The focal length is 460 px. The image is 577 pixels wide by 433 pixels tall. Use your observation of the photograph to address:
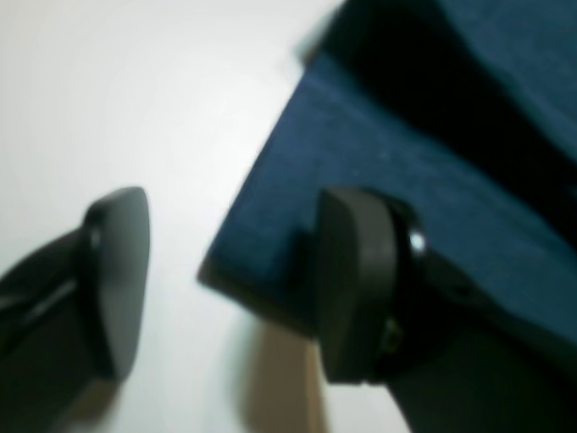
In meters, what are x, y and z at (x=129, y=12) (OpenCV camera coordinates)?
(-0.059, -0.075, 0.168)

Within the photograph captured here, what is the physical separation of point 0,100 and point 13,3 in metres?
0.037

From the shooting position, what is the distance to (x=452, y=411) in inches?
3.05

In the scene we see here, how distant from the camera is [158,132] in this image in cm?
15.8

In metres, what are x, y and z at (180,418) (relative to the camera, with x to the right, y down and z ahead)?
(-0.031, 0.058, 0.126)

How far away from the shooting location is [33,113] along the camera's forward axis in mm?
148

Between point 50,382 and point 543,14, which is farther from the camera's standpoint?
point 543,14

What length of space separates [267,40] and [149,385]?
13.0 cm

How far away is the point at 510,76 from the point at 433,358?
0.131 meters

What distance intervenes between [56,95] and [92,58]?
0.019 m

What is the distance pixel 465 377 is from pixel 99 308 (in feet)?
0.211

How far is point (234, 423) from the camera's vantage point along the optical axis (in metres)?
0.129

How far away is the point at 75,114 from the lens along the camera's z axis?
0.152m

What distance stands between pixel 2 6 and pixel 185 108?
0.237 ft

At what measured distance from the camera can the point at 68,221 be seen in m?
0.140

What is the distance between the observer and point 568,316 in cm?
16.5

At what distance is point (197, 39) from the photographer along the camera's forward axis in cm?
17.2

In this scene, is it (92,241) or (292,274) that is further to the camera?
(292,274)

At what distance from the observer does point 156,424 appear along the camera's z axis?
4.88 inches

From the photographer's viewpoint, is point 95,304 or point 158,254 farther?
point 158,254

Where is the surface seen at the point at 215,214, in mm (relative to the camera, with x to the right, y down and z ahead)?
(-25, 0, 152)
